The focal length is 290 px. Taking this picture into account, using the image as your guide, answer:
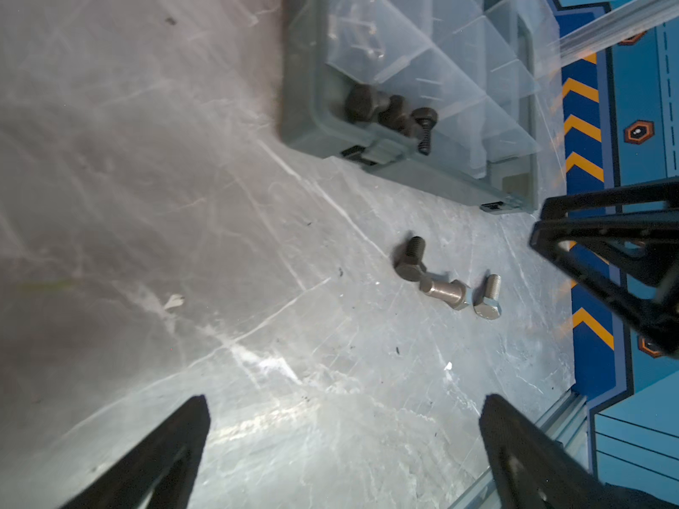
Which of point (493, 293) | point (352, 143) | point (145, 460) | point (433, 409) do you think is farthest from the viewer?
point (493, 293)

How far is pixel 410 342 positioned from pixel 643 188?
0.18 meters

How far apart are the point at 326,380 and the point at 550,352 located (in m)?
0.47

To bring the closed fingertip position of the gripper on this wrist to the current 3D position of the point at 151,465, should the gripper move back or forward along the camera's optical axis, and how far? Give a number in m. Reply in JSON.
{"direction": "back", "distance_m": 0.026}

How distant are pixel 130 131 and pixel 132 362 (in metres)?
0.10

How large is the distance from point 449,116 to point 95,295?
0.26m

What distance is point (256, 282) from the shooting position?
0.529 feet

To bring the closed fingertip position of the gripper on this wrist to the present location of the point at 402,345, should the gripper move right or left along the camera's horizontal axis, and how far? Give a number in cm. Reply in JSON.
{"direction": "right", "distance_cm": 5.1}

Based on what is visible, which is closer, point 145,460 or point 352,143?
point 145,460

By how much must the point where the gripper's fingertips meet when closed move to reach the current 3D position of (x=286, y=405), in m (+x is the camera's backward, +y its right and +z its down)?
(-0.076, -0.032, 0.034)

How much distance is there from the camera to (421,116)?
0.23 meters

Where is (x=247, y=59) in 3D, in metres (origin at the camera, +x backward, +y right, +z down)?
(-0.161, -0.052, -0.103)

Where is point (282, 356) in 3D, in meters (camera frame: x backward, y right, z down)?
(-0.170, -0.033, 0.056)

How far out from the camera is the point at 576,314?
62.6 cm

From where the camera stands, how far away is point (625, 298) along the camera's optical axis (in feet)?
0.47

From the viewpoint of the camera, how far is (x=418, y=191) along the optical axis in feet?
0.84

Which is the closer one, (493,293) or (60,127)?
(60,127)

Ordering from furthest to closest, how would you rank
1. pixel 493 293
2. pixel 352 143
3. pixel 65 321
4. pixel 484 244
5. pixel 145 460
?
1. pixel 484 244
2. pixel 493 293
3. pixel 352 143
4. pixel 65 321
5. pixel 145 460

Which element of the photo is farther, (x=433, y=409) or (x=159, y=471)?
(x=433, y=409)

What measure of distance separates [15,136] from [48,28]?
43 mm

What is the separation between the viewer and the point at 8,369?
0.10 meters

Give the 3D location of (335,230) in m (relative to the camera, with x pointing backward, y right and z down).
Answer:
(-0.197, -0.002, -0.016)

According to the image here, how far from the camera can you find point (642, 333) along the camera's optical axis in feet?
0.45

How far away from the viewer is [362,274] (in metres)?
0.21

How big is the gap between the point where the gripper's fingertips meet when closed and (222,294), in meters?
0.09

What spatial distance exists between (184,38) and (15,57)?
0.06 meters

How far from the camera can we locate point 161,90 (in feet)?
0.44
